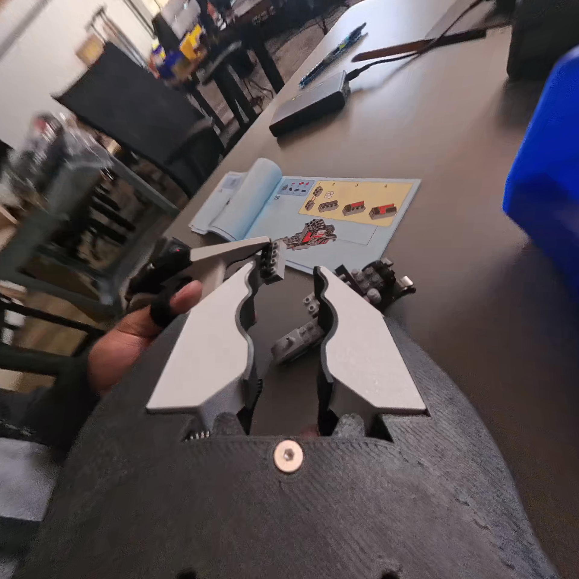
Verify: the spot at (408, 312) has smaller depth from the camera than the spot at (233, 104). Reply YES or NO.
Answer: YES.
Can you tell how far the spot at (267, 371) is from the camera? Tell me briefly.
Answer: It's roughly 232 millimeters from the lens.
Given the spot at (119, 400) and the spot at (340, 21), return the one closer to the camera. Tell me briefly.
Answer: the spot at (119, 400)
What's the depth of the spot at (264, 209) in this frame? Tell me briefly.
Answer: 348 millimeters from the camera.
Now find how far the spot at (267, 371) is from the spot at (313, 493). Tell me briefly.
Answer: Approximately 193 millimeters.
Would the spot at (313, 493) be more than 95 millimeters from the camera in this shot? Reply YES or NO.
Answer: NO.
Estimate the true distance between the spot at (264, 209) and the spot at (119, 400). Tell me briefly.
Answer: Approximately 318 millimeters.
